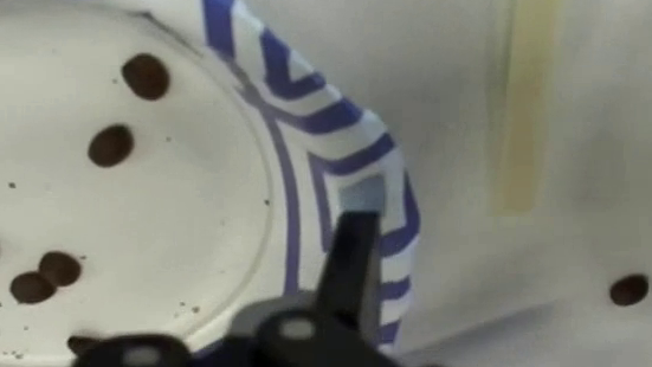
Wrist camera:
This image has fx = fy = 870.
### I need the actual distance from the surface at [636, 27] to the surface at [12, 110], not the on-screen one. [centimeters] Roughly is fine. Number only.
14

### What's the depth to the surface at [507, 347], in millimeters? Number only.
249

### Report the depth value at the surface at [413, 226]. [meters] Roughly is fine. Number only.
0.18

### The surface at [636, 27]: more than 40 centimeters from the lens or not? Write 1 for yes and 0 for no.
0

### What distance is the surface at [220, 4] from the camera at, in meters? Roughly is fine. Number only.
0.14

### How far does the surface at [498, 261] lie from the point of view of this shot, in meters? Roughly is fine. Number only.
0.23

